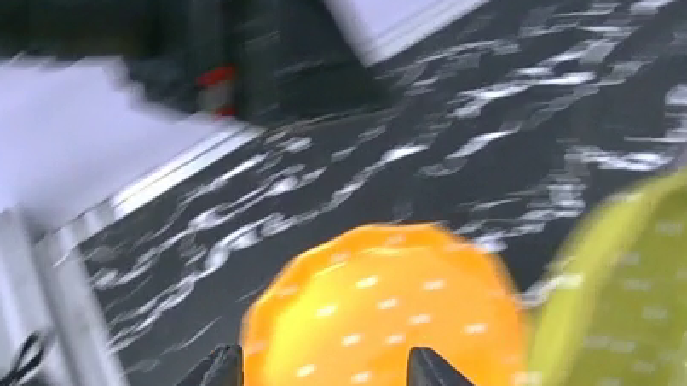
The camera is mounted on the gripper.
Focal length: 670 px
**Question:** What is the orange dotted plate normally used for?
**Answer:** serving food

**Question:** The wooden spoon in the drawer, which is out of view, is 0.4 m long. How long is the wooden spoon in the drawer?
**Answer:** The wooden spoon is 0.4 m long.

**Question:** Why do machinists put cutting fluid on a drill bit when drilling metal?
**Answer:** It cools and lubricates the bit so that it cuts better and lasts longer.

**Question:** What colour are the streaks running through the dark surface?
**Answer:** white

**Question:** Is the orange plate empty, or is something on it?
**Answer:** The orange plate looks empty.

**Question:** The green plate at x=640, y=313 — left of the gripper or not?
**Answer:** no

